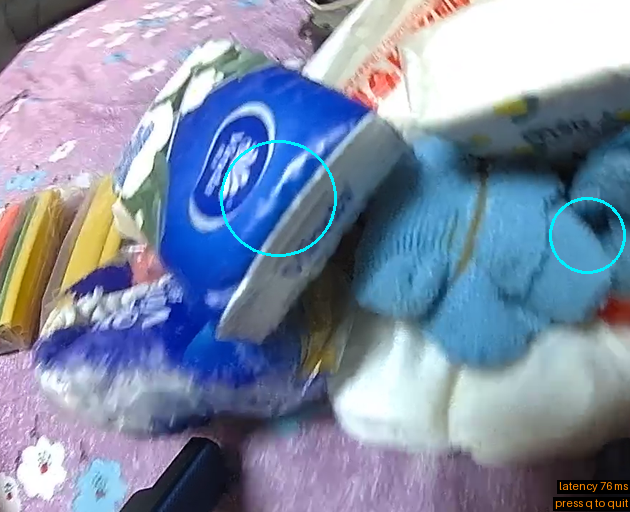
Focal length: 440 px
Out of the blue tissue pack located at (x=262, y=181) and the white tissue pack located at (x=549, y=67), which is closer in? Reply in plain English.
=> The white tissue pack is in front.
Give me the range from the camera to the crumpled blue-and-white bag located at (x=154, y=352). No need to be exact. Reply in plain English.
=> Estimated at 9 cm.
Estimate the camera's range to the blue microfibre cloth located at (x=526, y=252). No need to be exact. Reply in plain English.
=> Estimated at 8 cm.
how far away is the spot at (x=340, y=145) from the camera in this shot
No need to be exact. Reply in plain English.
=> It's 8 cm away.
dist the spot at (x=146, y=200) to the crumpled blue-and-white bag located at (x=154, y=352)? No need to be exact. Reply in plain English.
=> My estimate is 4 cm.
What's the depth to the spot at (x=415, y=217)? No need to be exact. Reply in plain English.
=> About 9 cm from the camera.
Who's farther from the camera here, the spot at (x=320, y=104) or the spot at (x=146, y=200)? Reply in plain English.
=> The more distant is the spot at (x=146, y=200).
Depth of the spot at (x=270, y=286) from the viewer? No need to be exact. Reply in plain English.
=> 8 cm from the camera.
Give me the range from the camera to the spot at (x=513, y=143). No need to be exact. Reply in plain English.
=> The camera is 8 cm from the spot at (x=513, y=143).
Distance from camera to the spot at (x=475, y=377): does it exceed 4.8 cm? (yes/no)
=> yes
